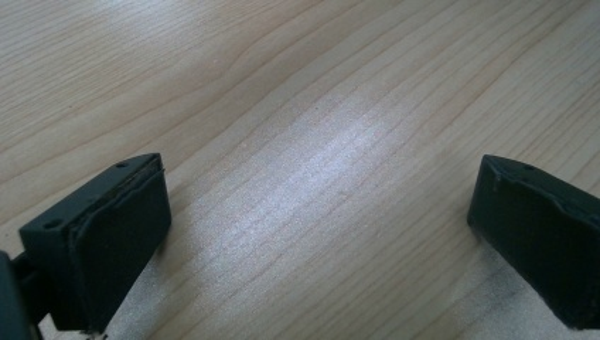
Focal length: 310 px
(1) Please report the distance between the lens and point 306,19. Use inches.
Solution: 5.1 inches.
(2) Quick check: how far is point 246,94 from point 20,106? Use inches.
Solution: 3.2 inches.
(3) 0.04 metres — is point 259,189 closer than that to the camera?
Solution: No.
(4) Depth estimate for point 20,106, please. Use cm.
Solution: 11.1 centimetres.
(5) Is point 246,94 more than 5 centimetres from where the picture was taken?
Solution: Yes.
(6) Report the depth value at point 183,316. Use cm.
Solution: 8.7 centimetres.
